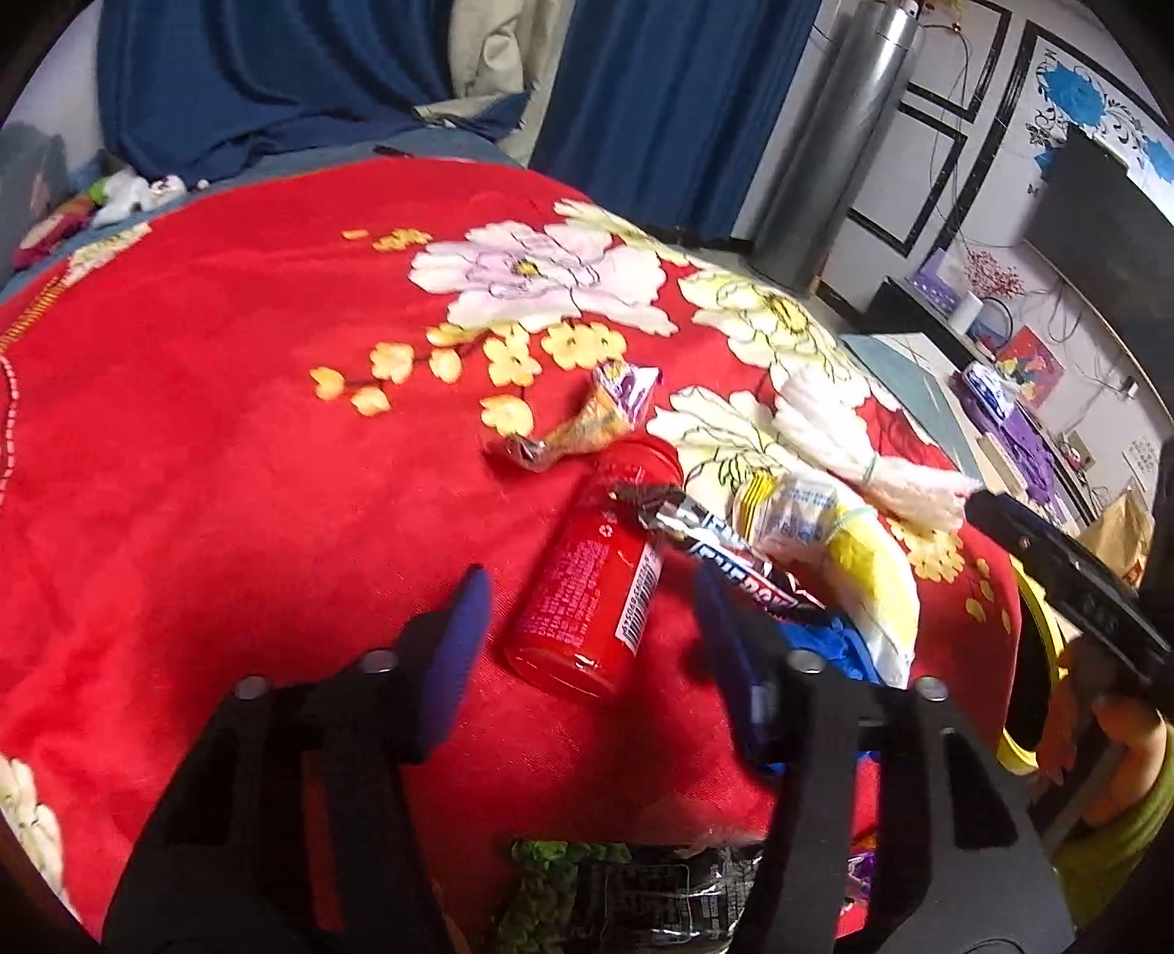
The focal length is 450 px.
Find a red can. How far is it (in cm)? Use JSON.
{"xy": [577, 634], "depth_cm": 11.1}
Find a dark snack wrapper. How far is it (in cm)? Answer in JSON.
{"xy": [666, 511], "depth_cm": 13.1}
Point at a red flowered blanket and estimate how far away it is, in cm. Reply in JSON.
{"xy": [210, 514], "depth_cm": 10.4}
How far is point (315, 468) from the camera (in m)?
0.132
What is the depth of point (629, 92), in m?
1.257
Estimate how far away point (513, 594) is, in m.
0.134
